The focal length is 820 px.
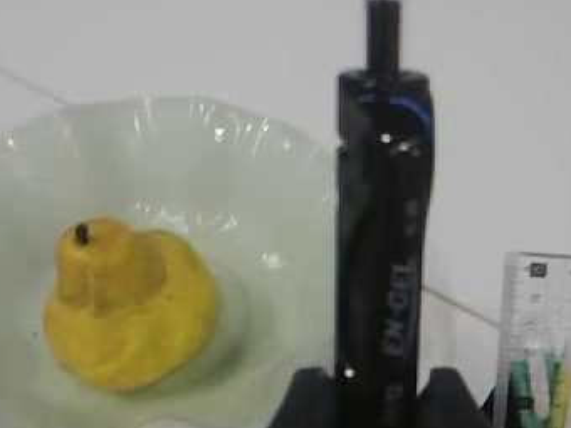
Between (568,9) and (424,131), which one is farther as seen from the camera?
(568,9)

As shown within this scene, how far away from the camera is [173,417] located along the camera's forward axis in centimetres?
38.1

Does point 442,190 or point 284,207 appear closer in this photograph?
point 284,207

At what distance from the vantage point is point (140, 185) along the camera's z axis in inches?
18.27

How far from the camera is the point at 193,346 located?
1.242 ft

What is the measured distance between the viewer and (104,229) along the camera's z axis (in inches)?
13.58

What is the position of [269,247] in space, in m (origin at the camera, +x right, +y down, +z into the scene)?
(-0.008, 0.018, 0.446)

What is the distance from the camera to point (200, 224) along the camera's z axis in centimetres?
46.2

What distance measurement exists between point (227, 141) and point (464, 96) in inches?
7.48

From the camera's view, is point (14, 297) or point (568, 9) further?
point (568, 9)

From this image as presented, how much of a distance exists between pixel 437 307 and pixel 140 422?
15.8 centimetres

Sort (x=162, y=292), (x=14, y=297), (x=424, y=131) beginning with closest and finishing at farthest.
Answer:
(x=424, y=131)
(x=162, y=292)
(x=14, y=297)

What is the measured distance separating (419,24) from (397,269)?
1.815ft

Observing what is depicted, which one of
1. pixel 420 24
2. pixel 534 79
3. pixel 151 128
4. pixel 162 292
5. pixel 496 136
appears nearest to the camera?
pixel 162 292

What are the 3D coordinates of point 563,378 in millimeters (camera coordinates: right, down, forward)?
(92, 55, 265)

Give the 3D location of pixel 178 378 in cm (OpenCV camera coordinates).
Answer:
(-4.9, 7.7, 39.5)

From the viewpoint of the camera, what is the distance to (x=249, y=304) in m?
0.428

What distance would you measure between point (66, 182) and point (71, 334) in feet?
0.378

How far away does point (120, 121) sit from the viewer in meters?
0.458

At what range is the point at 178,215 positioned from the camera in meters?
0.465

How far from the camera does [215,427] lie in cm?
36.8

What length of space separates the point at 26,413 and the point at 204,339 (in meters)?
0.079

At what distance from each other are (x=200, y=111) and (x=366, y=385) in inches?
14.49
